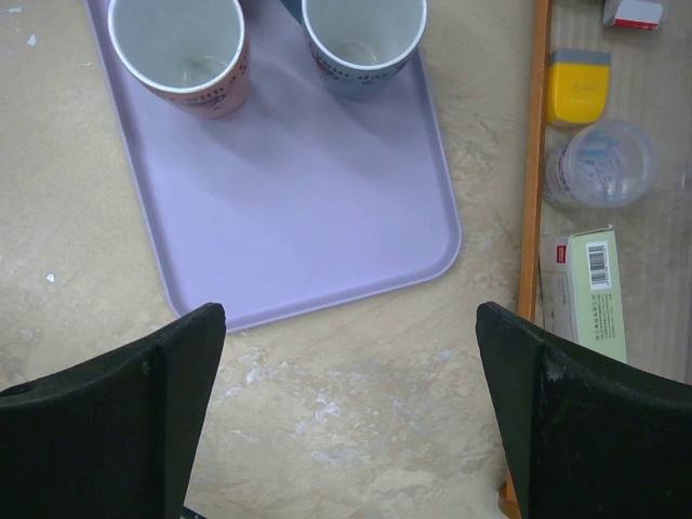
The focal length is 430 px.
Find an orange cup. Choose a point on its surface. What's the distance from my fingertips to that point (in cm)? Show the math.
Where the fingertips would meet: pixel (349, 310), depth ~ 15.0 cm
Orange cup: pixel (186, 49), depth ~ 28.1 cm
Forward = object depth - fingertip depth = 28.1 - 15.0 = 13.1 cm
Right of the fingertips ~ -11.0 cm
Down from the fingertips ~ -16.0 cm
Distance = sqrt(forward**2 + right**2 + down**2) = sqrt(13.1**2 + (-11.0)**2 + (-16.0)**2) = 23.4 cm
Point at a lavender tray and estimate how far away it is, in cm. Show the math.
Location: (304, 202)
Opposite edges: (133, 173), (429, 94)
Size in pixels = sqrt((429 - 133)**2 + (173 - 94)**2) = 306 px
Physical size ~ 22.2 cm
Depth = focal length * physical size / size in pixels = 430 * 22.2 / 306 = 31.2 cm
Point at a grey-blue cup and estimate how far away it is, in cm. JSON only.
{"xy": [361, 40], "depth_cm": 31.2}
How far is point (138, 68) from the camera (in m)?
0.23
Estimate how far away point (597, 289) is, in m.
0.29
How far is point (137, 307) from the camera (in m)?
0.31
